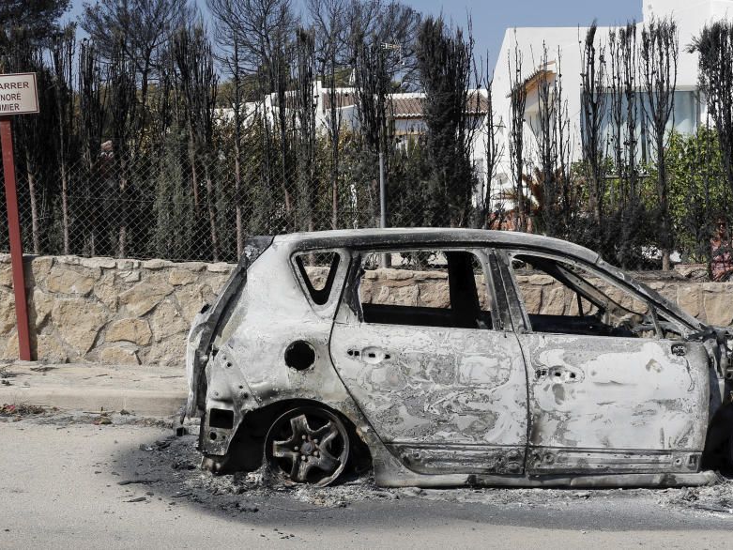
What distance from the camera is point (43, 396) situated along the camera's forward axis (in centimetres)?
862

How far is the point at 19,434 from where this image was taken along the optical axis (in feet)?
25.0

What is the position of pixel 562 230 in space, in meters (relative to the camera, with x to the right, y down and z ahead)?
(2.40, -0.54, 12.41)

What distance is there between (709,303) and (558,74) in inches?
165

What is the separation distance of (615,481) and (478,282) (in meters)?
3.96

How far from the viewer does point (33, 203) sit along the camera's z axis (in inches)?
450

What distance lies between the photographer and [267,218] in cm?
1162

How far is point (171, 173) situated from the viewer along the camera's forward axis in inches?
461

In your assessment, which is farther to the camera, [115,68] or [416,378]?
[115,68]

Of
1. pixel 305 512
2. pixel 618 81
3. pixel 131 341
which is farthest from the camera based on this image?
pixel 618 81

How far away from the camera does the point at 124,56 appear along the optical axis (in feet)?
40.7

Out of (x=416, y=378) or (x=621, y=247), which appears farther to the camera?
(x=621, y=247)

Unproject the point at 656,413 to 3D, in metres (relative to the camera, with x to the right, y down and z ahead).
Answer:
(1.66, 0.79, 5.79)

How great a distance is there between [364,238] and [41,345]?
5.46m

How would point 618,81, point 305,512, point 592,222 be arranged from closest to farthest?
point 305,512 → point 592,222 → point 618,81

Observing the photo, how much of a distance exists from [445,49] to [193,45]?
2997 millimetres

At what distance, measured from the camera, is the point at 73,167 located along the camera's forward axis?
11696 millimetres

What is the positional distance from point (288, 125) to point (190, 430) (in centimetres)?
542

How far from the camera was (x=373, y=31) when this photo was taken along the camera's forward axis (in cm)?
1378

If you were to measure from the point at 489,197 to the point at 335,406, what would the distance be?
657 cm

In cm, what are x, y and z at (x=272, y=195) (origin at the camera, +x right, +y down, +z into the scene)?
(-107, -91, 1172)

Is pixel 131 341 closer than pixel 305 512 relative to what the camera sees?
No

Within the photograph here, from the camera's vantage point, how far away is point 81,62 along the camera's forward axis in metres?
11.9
